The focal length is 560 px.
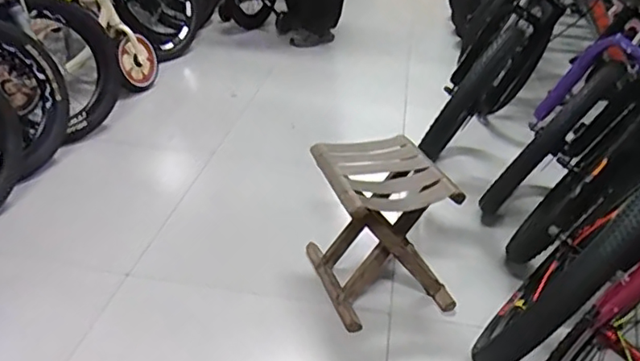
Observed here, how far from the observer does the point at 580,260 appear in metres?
0.764

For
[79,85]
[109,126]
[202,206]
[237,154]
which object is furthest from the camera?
[79,85]

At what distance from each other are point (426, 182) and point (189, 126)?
105.1cm

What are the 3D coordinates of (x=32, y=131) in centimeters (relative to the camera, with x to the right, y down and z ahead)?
(-83.8, -14.2, 163.0)

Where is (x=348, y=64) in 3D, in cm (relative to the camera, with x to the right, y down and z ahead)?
(11.9, -49.1, 234.9)

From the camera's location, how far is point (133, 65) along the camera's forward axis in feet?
6.497

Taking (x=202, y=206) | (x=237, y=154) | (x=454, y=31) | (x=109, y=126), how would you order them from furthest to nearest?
(x=454, y=31), (x=109, y=126), (x=237, y=154), (x=202, y=206)

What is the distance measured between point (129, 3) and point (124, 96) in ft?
1.282

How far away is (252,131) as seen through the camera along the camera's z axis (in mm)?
1796

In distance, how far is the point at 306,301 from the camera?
1.227 meters

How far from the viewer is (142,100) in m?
2.038

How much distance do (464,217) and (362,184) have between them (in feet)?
1.457

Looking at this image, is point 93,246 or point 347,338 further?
point 93,246

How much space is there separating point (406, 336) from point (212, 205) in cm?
62.3

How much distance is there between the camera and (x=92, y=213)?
154.0 centimetres

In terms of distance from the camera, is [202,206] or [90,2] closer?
[202,206]

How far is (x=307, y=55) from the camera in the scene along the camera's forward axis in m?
2.356

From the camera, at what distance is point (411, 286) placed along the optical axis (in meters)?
1.274

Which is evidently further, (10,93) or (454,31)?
(454,31)

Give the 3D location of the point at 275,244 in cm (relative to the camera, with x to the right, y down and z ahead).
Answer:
(-10.9, 15.7, 137.1)

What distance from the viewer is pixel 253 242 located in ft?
4.502

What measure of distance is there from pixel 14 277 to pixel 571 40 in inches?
84.80

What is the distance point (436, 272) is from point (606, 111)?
52.1 centimetres
